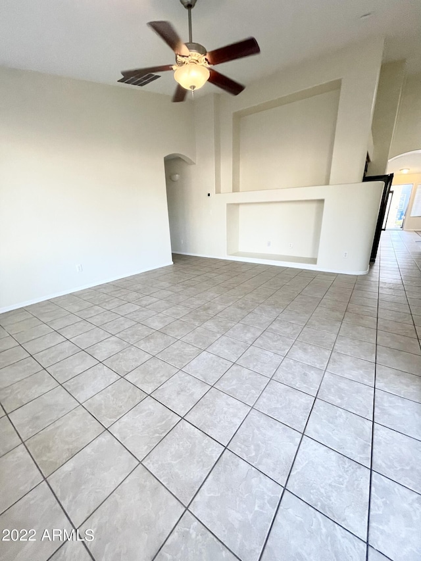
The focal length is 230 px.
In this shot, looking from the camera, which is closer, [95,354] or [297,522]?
[297,522]

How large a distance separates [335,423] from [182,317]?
1.87 meters

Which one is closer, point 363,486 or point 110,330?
point 363,486

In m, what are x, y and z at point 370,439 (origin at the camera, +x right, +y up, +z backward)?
(0.93, -0.92, -1.33)

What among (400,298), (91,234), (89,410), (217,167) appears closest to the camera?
(89,410)

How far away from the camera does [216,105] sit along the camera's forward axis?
5094mm

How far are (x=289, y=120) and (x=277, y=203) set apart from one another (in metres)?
1.68

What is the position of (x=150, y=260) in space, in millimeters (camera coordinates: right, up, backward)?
(-1317, 451, -5074)

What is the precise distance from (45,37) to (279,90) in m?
3.76

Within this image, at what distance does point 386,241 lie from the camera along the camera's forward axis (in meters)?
8.28

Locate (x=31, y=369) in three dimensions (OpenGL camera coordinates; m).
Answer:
(-1.58, -0.79, -2.02)

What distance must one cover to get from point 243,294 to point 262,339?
1.25m

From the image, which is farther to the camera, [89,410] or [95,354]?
[95,354]

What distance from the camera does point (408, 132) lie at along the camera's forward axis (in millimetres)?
6109

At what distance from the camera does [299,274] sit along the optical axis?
4418mm

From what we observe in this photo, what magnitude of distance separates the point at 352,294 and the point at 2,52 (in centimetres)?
538

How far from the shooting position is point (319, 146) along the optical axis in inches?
183

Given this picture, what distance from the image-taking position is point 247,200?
5.10 meters

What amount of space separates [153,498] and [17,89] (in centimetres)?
456

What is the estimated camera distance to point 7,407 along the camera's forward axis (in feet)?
5.39

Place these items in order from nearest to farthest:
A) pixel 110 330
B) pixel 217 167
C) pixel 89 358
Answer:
1. pixel 89 358
2. pixel 110 330
3. pixel 217 167

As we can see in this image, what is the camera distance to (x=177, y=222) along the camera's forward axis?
6.51 metres

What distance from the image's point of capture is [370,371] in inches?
73.3
